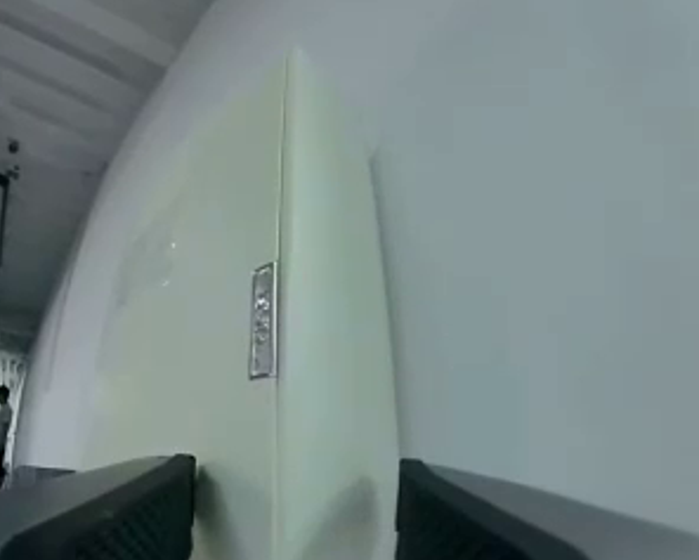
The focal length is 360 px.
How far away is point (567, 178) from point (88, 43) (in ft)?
6.55

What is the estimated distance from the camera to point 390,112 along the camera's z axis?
10.25 inches

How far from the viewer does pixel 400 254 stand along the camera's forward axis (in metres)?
0.21

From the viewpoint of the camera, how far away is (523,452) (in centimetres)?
13.8

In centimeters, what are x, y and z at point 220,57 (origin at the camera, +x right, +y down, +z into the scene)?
(-27.9, -51.0, 70.9)

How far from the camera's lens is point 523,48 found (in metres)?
0.20

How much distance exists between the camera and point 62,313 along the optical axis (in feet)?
4.76

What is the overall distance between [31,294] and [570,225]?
470.2 centimetres

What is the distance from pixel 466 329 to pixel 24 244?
3.60 meters

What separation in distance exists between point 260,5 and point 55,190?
2.24m

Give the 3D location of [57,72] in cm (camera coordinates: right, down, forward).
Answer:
(-140.9, -106.7, 129.4)

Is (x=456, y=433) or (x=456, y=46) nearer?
(x=456, y=433)

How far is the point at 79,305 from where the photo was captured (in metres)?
1.11

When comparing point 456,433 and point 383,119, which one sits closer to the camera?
point 456,433

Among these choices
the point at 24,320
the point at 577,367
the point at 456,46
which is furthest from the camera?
the point at 24,320

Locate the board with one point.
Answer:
[289, 379]

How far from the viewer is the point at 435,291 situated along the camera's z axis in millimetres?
192

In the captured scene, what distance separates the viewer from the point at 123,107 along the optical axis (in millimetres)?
1582
